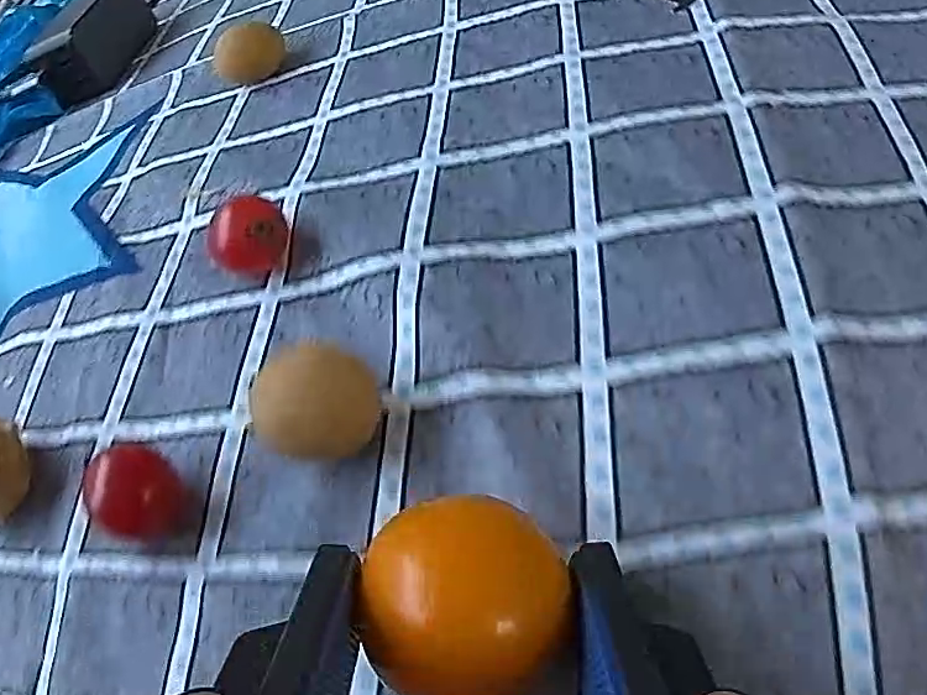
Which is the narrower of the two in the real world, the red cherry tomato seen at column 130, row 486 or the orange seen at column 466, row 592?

The red cherry tomato

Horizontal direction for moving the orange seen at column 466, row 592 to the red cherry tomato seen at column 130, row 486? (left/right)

Left

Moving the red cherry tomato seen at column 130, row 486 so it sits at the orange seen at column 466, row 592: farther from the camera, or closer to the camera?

Closer

